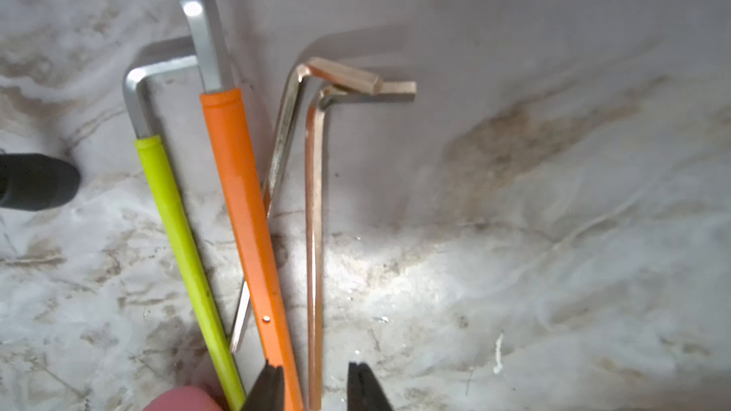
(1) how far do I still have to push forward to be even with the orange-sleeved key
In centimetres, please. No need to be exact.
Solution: Looks like 3 cm.
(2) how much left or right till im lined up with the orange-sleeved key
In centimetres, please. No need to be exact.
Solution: 3 cm to the left, approximately.
